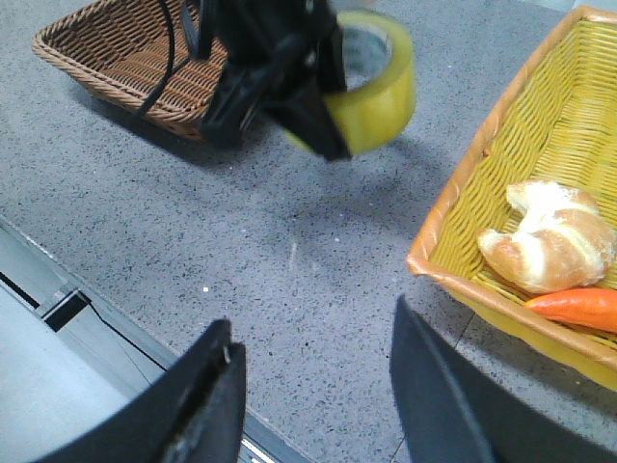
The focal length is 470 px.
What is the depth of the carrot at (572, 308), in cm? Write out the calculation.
Actual size ~ 2.4 cm
Edge pixels: (569, 323), (577, 287)
Size in the image = sqrt((577 - 569)**2 + (323 - 287)**2) = 37 px
Distance = focal length * actual size / size in the image = 470 * 2.4 / 37 = 30.5 cm
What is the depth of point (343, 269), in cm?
37.7
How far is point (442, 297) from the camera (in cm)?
35.7
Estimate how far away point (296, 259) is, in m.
0.384
